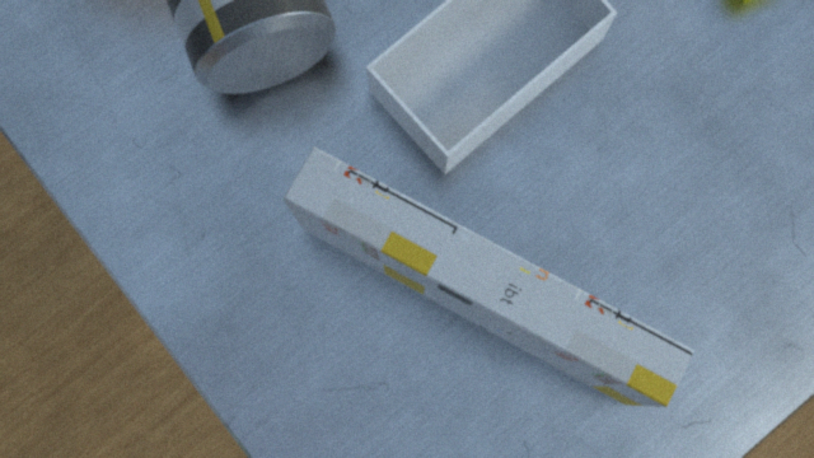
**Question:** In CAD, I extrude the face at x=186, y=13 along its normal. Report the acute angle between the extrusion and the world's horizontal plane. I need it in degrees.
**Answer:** around 39 degrees

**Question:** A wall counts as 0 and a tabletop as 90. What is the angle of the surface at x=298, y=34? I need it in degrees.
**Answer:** around 0 degrees

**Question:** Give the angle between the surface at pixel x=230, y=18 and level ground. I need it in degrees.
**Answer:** around 15 degrees

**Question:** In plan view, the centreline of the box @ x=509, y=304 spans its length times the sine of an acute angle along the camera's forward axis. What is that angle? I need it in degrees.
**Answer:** around 29 degrees

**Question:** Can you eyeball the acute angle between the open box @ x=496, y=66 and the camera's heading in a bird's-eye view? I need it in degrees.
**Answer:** around 50 degrees

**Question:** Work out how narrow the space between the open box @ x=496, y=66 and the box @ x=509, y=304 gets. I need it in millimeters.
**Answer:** around 31 mm

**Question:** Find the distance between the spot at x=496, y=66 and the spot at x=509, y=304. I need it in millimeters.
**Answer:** around 139 mm

